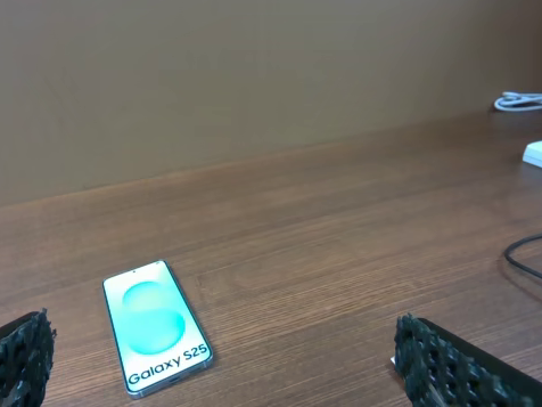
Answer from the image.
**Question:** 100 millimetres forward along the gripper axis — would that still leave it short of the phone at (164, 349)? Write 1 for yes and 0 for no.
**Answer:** 1

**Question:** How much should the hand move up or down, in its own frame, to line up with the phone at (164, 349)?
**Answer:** 166 millimetres down

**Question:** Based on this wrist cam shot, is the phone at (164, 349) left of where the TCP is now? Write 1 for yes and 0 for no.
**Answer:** 1

